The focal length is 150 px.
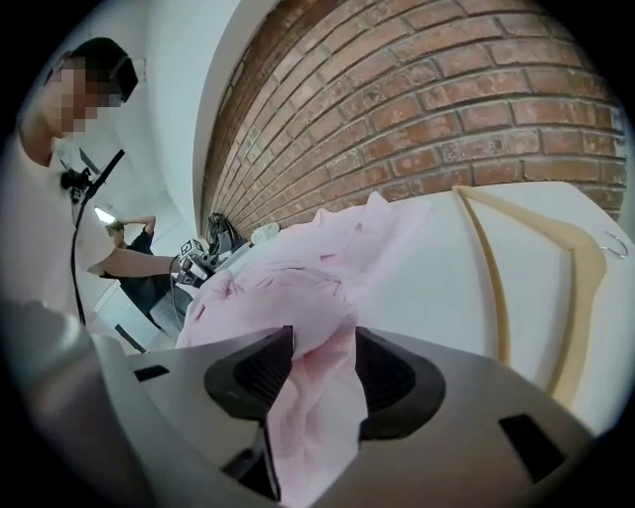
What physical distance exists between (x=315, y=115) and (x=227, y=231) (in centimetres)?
128.4

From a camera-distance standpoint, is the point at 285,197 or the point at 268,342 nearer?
the point at 268,342

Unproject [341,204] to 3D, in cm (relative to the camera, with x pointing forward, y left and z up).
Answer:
(48.7, -7.3, 16.8)

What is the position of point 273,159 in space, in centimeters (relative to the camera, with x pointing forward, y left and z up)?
(51.6, 18.3, 37.4)

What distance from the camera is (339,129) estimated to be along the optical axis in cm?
32.4

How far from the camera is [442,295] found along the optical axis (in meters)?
0.117

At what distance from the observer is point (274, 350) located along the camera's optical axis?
0.286 ft

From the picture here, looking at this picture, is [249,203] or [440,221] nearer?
[440,221]

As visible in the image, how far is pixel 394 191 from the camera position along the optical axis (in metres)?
0.358

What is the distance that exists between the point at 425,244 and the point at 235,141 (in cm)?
83.6

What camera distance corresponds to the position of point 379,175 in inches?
13.88

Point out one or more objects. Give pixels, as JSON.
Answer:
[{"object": "cloth", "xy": [289, 289]}, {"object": "wooden hanger", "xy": [536, 249]}]

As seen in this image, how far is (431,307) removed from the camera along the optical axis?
0.379 feet

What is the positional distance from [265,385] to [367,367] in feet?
0.222

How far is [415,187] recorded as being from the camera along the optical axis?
12.48 inches

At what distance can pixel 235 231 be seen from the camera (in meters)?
1.330

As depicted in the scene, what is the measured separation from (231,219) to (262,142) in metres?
0.941

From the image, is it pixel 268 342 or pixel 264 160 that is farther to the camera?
pixel 264 160
